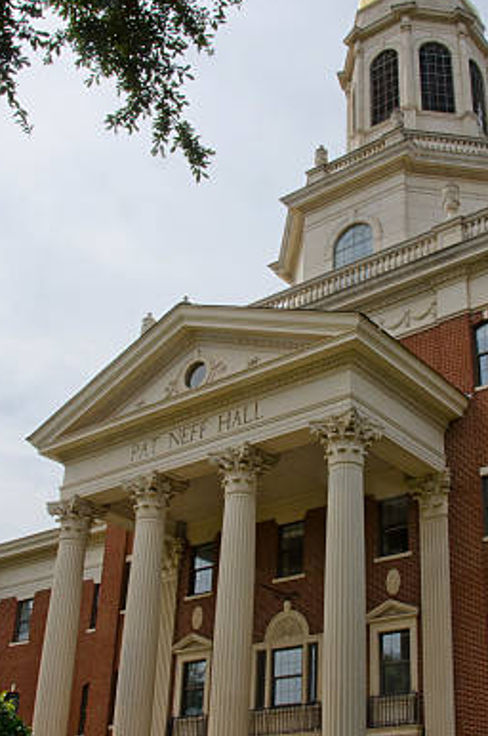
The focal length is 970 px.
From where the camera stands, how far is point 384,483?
26523 millimetres

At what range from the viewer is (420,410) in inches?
989

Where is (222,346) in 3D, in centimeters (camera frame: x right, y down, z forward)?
(-61, -61, 2762)

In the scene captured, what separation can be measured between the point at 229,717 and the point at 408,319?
1269cm

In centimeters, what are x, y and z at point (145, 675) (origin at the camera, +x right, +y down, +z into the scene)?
(-248, 778, 2450)

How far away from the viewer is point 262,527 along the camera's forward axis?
29.6 metres

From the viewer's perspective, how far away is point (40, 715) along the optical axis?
1032 inches

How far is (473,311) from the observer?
88.7ft

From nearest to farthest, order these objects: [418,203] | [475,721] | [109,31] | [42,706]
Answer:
[109,31] < [475,721] < [42,706] < [418,203]

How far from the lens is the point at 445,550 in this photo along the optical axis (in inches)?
960

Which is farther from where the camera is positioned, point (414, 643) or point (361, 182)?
point (361, 182)

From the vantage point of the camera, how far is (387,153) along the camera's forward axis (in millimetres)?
35202

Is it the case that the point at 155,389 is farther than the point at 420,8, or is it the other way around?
the point at 420,8

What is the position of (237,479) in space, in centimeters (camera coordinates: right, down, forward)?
(-17, 284, 2472)

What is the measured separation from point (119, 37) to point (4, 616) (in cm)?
3734

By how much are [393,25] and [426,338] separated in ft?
61.1

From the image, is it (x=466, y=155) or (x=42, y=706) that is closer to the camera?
(x=42, y=706)

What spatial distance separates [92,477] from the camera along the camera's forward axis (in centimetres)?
2913

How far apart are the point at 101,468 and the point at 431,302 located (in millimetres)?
10857

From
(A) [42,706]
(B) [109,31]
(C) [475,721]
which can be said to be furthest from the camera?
(A) [42,706]

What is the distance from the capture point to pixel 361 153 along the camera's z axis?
37.1 meters

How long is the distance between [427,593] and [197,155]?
16.6 m

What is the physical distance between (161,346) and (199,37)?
18.7m
